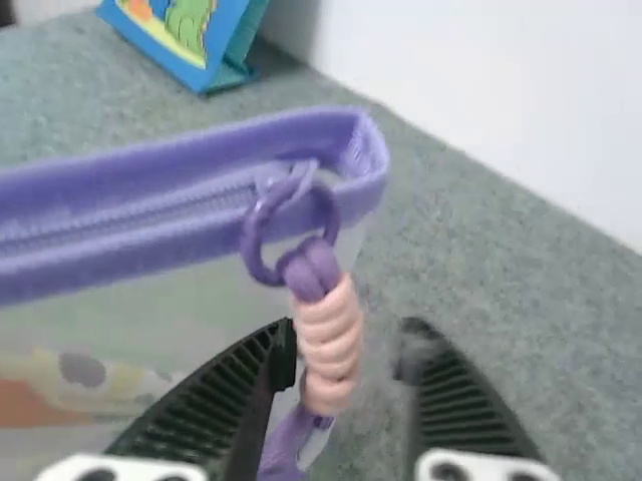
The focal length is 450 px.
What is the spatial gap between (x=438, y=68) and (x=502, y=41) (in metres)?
0.067

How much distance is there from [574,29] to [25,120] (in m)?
0.481

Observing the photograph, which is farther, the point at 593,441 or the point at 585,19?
the point at 585,19

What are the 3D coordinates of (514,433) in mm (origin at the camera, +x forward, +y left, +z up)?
(78, -31, -33)

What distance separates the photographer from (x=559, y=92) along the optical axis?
1.280 ft

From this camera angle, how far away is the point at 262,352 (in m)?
0.111

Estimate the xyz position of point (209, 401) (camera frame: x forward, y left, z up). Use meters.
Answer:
(0.093, 0.025, -0.033)

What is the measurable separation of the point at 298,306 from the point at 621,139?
0.380 meters

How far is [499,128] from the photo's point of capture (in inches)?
17.35

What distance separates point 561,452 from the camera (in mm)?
281

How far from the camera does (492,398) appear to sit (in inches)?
3.46

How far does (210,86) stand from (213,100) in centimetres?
1.4

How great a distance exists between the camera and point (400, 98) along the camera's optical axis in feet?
1.622

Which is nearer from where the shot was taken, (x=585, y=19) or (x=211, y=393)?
(x=211, y=393)

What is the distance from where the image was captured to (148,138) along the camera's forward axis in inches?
16.69

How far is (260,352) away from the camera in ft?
0.367

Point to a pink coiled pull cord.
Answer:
[326,332]
